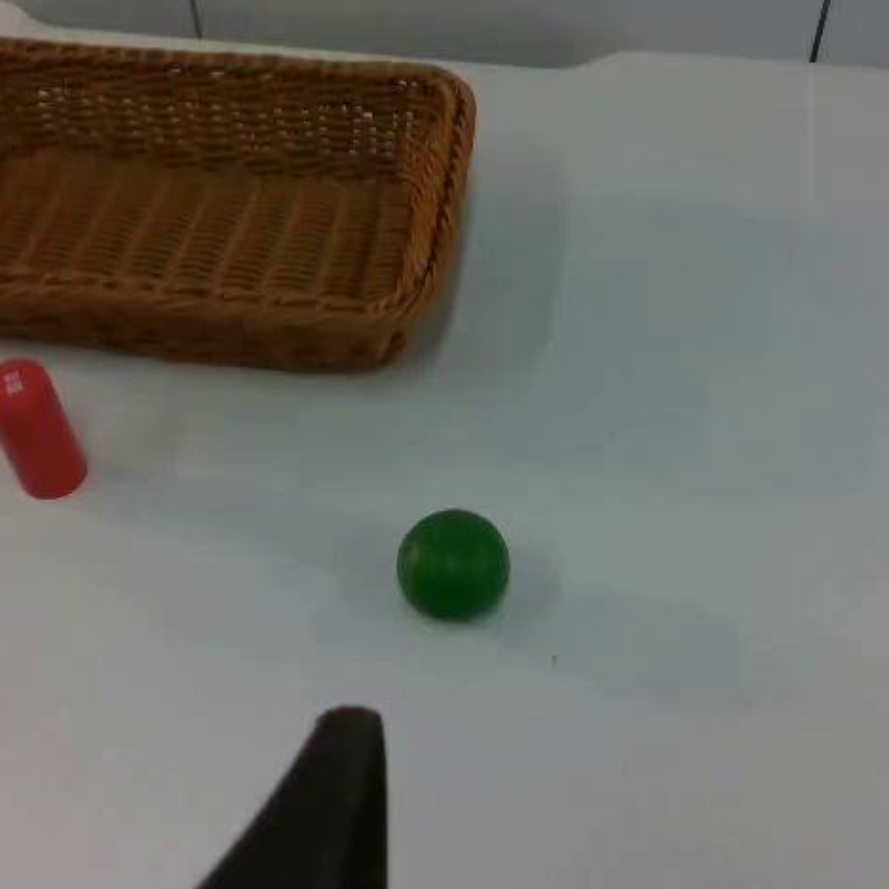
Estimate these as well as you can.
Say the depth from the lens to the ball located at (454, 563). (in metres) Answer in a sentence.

It's 0.436 metres away.

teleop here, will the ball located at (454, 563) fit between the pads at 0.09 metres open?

yes

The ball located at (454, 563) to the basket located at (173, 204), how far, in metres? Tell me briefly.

Just about 0.301 metres.

